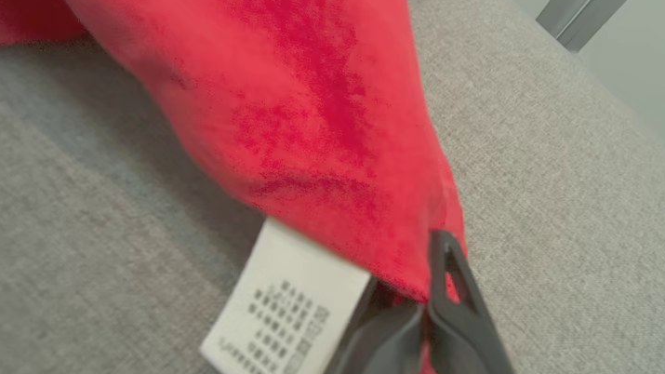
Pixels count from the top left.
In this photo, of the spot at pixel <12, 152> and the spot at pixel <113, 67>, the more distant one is the spot at pixel <113, 67>.
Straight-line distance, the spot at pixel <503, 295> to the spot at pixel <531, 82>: 129 millimetres.
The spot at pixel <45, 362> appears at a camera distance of 100 millimetres.
